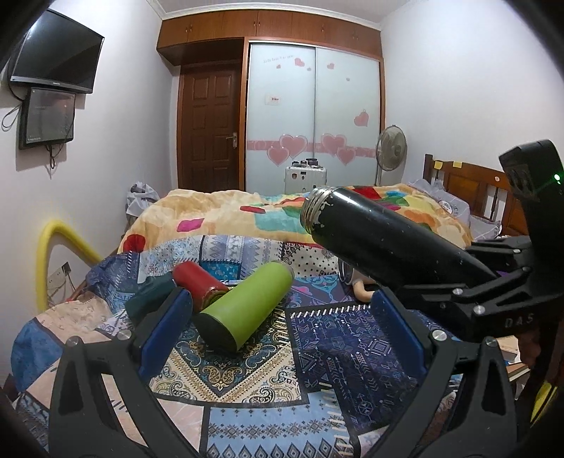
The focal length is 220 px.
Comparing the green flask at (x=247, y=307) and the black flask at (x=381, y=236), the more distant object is the green flask.
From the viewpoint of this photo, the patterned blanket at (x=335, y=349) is twenty-four centimetres away.
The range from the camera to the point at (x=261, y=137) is two hundred four centimetres.
